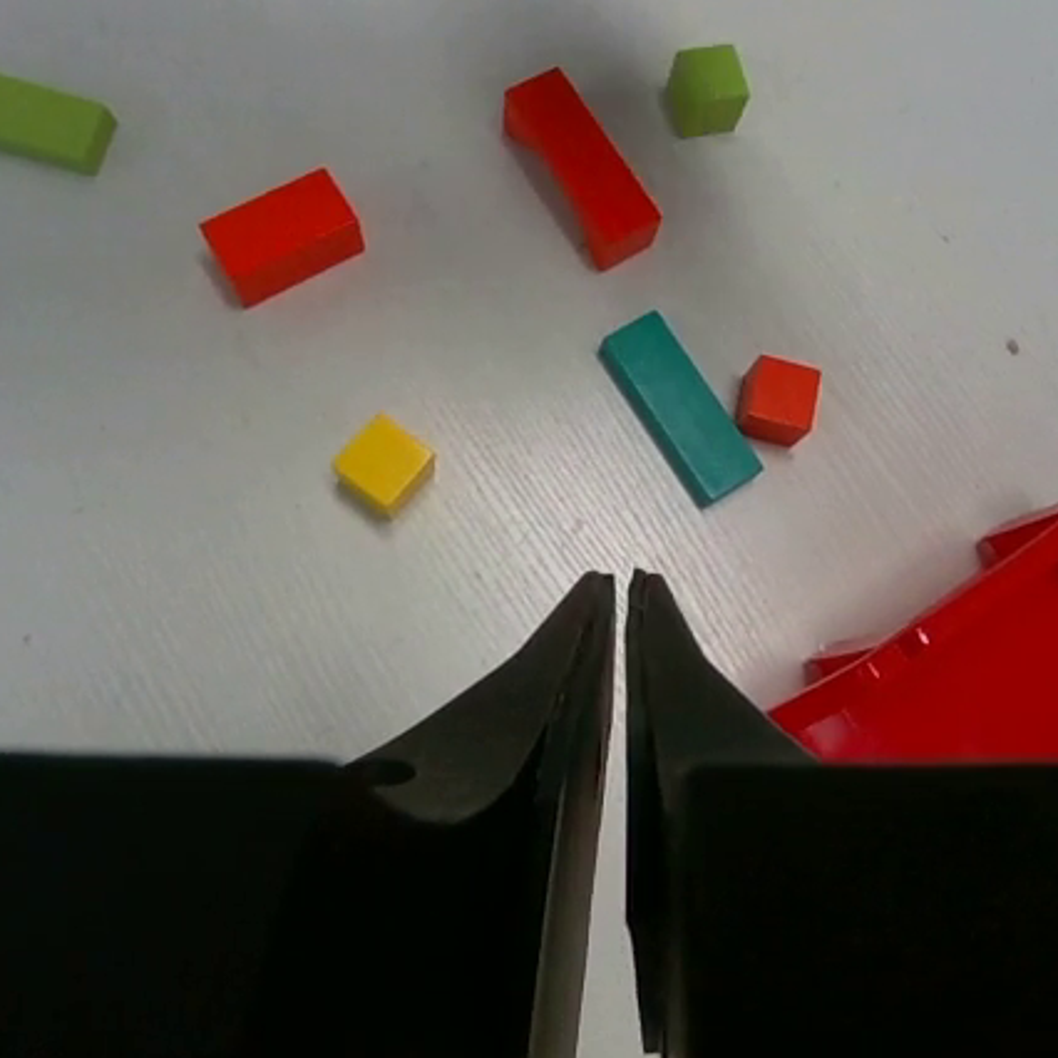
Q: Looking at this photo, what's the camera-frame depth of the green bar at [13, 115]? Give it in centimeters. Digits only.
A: 34.8
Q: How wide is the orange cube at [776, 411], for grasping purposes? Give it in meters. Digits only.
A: 0.028
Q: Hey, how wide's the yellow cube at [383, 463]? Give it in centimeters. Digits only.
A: 2.6
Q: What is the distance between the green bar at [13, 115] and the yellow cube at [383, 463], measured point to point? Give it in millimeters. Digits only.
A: 189
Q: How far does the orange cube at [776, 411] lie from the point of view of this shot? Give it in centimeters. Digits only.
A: 36.2
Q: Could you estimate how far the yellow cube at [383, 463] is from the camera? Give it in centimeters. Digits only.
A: 33.2
